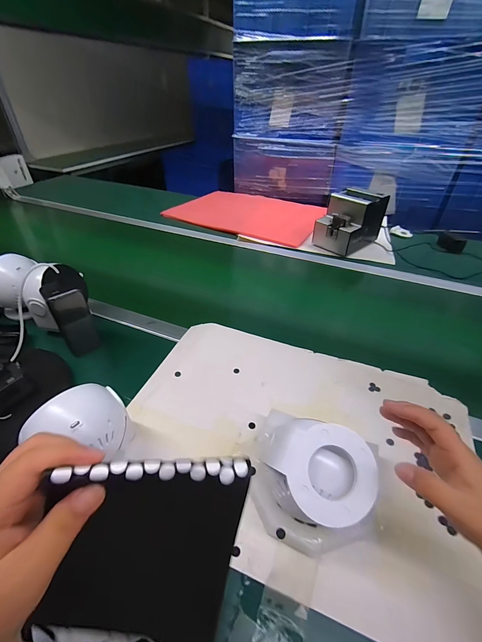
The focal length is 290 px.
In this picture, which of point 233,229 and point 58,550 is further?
point 233,229

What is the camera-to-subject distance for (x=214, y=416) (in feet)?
1.48

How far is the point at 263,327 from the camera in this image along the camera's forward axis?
1.27m

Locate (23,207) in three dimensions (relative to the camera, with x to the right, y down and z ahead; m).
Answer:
(-0.947, -0.493, 1.269)

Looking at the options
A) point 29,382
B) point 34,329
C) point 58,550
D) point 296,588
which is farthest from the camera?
point 34,329

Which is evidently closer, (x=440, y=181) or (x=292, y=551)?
(x=292, y=551)

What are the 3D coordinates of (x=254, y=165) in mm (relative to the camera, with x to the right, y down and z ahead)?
(58, -650, 1220)

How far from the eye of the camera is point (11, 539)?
157 mm

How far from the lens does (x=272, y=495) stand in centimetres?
32.9

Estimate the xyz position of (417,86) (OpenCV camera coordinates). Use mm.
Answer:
(547, -729, 907)

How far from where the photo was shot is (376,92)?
95.1 cm

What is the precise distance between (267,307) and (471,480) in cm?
103.6

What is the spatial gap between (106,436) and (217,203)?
40.08 inches

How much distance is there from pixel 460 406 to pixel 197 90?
249.0cm

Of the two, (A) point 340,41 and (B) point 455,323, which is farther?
(B) point 455,323

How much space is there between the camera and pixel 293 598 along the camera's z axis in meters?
0.29

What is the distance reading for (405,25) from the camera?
838mm

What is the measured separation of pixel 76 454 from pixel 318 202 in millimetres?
1243

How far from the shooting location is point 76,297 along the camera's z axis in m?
0.50

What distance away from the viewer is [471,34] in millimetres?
800

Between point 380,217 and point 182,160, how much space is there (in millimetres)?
1840

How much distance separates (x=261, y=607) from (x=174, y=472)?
0.726 ft

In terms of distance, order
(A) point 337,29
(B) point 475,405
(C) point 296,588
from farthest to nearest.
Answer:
(B) point 475,405, (A) point 337,29, (C) point 296,588
